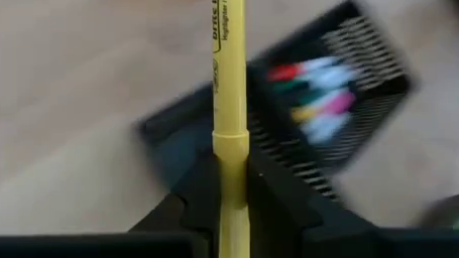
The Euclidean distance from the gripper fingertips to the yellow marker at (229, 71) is 33 millimetres.
